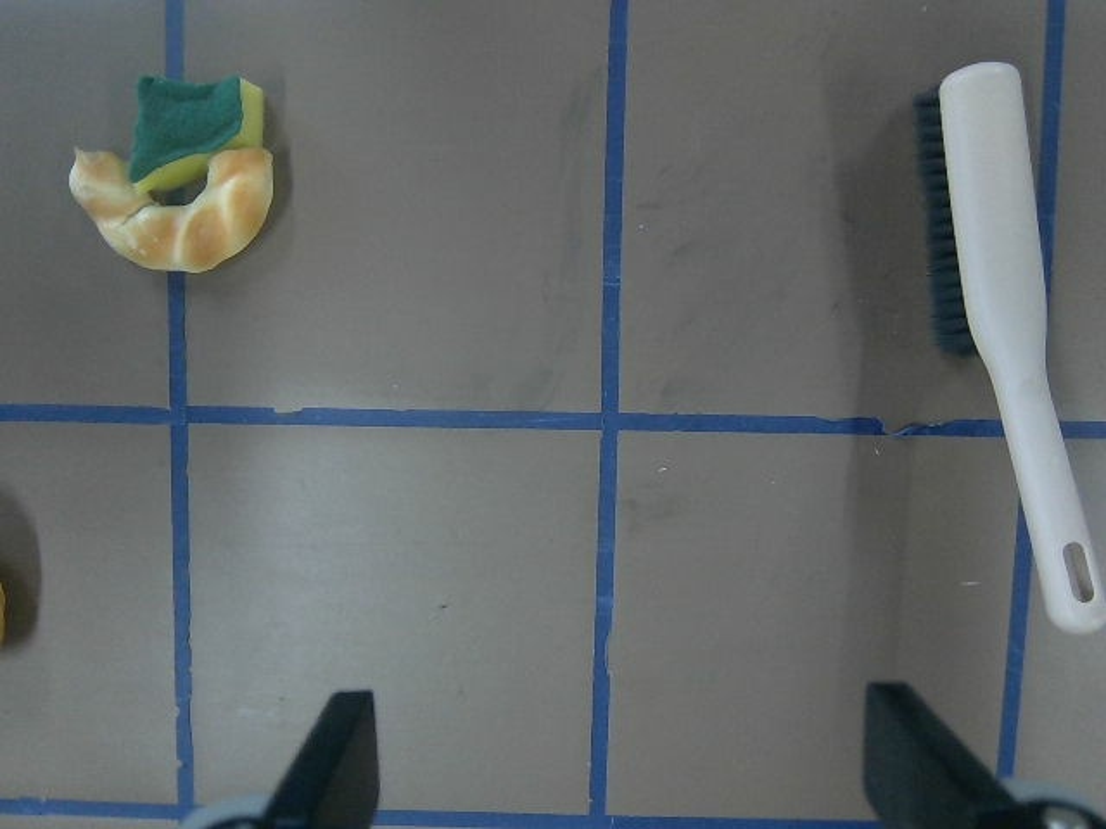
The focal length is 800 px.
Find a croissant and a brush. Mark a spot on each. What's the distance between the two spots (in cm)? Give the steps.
Croissant: at (182, 215), depth ≈ 41.7 cm
Brush: at (1011, 330), depth ≈ 39.2 cm
Offset across the image ≈ 42.4 cm
Depth offset = 41.7 − 39.2 = 2.5 cm
Distance = √(offset across the image² + depth offset²) = √(42.4² + 2.5²) = 42.5 cm
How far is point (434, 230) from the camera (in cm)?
44.6
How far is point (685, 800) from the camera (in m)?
0.473
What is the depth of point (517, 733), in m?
0.471
